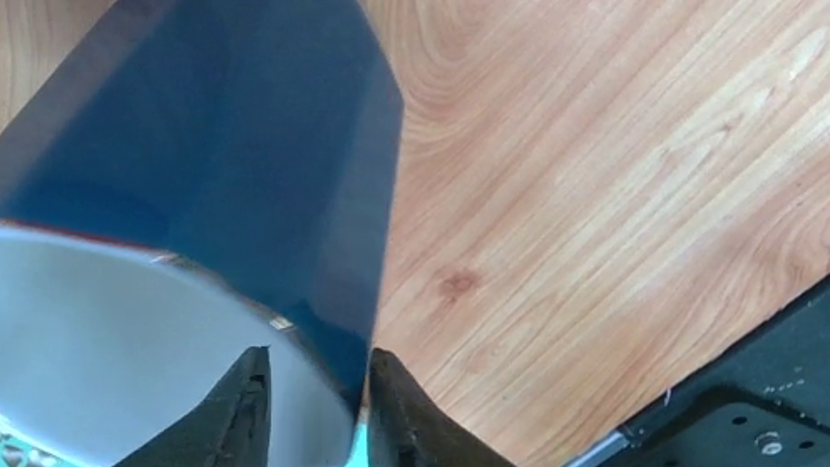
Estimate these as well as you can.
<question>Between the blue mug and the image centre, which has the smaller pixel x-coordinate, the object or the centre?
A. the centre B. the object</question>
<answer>B. the object</answer>
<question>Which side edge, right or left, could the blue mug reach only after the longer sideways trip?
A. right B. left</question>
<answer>A. right</answer>
